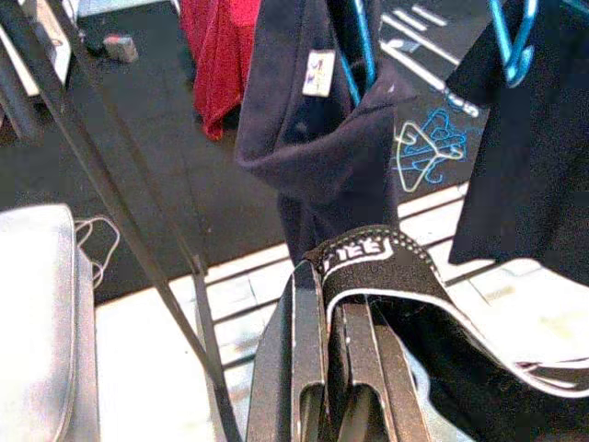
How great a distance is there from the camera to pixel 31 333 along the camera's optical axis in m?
0.64

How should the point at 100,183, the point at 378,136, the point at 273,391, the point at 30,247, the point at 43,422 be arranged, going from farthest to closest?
the point at 30,247 → the point at 43,422 → the point at 100,183 → the point at 378,136 → the point at 273,391

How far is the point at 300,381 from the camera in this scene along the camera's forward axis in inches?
2.50

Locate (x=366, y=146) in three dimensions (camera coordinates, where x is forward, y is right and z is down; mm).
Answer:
(272, 50, -53)

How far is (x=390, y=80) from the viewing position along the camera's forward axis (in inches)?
10.22

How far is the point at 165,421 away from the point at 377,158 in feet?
2.79

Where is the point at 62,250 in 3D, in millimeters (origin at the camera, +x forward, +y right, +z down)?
(771, -486, 61)

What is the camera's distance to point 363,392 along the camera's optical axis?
0.07 meters

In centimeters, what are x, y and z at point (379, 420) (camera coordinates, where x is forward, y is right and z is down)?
(6.6, 1.4, 3.5)

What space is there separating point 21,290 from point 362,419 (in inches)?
32.36

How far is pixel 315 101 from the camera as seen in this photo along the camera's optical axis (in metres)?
0.30

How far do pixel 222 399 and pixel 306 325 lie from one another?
0.77 meters

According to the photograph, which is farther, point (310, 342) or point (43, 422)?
point (43, 422)

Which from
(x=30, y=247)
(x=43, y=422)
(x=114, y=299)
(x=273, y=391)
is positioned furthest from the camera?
(x=114, y=299)

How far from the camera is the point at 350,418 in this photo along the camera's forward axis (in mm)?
68

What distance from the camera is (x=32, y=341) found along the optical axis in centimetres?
62.6

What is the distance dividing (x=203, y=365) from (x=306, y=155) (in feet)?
1.70

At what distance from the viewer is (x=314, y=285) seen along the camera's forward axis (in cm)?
7.9

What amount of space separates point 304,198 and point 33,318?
1.995ft

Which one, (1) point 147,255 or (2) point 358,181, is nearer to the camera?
(2) point 358,181

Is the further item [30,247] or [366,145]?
[30,247]

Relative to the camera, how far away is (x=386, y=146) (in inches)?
10.75
